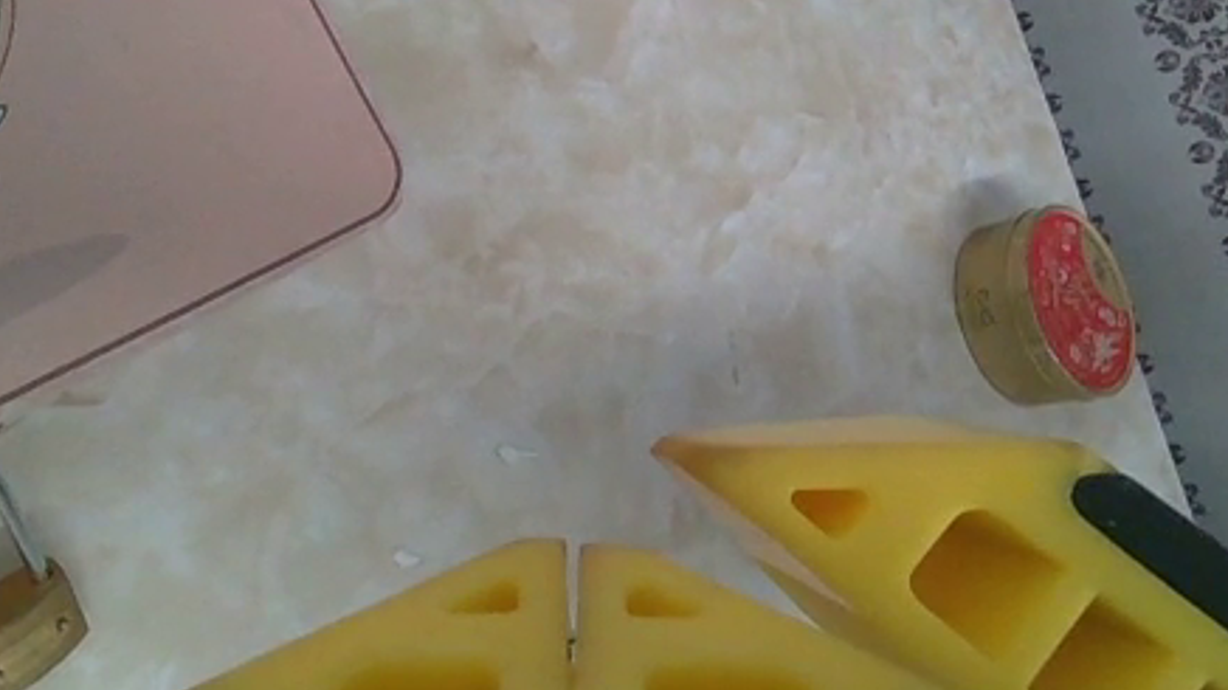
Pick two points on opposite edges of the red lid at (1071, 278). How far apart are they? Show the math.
Real span ~ 9.2 cm
Edges: (1046, 212), (1112, 388)
Apparent span = sqrt((1112 - 1046)**2 + (388 - 212)**2) = 188 px
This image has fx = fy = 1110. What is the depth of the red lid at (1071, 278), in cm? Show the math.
Distance from the camera = focal length * real span / apparent span = 1110 * 9.2 / 188 = 54.3 cm
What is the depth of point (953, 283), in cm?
55.8
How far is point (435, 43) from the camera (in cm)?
40.9
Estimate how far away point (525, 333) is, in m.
0.397
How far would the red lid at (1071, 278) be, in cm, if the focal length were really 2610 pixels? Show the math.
Distance from the camera = focal length * real span / apparent span = 2610 * 9.2 / 188 = 127.7 cm
